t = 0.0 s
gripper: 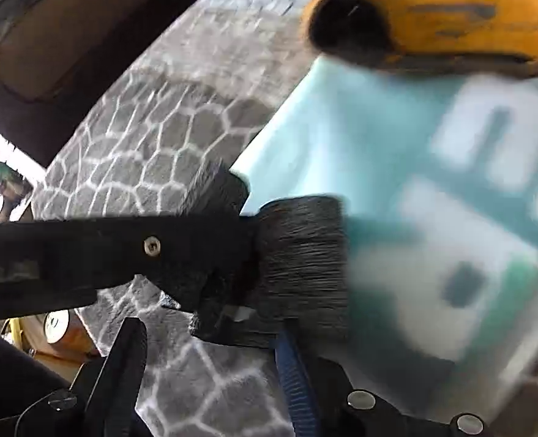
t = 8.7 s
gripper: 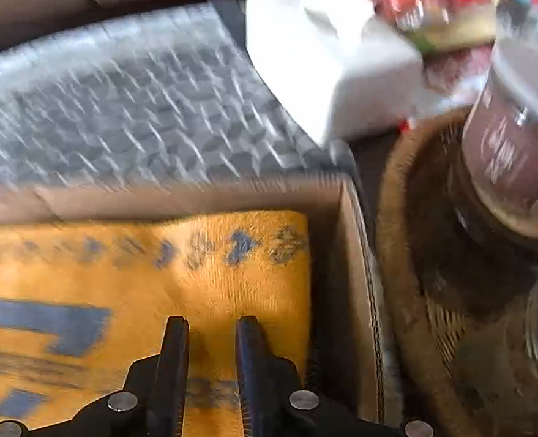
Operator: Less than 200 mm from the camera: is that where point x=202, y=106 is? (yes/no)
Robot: No
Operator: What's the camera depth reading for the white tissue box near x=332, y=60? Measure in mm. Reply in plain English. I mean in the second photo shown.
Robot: The camera sees the white tissue box near x=332, y=60 at a depth of 296 mm.
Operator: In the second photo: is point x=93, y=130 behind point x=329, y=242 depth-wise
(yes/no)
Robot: Yes
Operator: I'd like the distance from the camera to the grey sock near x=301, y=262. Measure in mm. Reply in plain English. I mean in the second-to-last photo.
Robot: The grey sock near x=301, y=262 sits 130 mm from the camera.
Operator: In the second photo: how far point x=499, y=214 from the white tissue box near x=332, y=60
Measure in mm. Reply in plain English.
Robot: The estimated distance from the white tissue box near x=332, y=60 to point x=499, y=214 is 182 mm.
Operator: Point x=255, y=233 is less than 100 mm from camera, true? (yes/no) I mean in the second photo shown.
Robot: No
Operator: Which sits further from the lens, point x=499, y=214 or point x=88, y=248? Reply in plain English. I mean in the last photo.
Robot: Between point x=88, y=248 and point x=499, y=214, the more distant from the lens is point x=499, y=214.
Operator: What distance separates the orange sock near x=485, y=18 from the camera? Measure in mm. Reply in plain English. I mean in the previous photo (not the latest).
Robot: Seen from the camera, the orange sock near x=485, y=18 lies at a depth of 189 mm.
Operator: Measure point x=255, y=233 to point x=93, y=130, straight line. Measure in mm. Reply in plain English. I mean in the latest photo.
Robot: The estimated distance from point x=93, y=130 to point x=255, y=233 is 341 mm.
